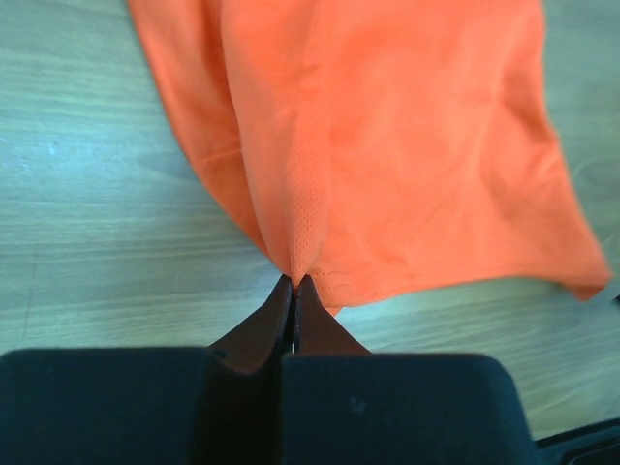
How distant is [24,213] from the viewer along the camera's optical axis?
0.198 meters

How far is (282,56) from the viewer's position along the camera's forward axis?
0.723 feet

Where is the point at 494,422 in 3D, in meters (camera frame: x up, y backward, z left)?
(-0.014, -0.029, -0.014)

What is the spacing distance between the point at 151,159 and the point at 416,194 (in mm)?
181

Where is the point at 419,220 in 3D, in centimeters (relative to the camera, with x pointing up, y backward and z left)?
(1.3, -28.6, -8.1)

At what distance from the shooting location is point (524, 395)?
13.86 inches

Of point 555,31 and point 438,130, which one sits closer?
point 438,130

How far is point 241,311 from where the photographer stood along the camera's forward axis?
0.805ft

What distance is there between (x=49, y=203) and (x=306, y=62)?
166 mm

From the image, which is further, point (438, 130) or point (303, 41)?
point (438, 130)

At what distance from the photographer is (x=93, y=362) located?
3.3 centimetres

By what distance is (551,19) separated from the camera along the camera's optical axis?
0.325 m

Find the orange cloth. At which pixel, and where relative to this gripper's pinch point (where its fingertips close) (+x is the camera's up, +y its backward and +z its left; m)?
(387, 145), offset (0.083, -0.117, -0.059)

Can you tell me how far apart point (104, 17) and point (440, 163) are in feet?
0.766

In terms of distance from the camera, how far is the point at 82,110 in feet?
0.669

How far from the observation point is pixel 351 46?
0.824 ft

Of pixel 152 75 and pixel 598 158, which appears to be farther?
pixel 598 158

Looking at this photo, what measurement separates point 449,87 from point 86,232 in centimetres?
26.2
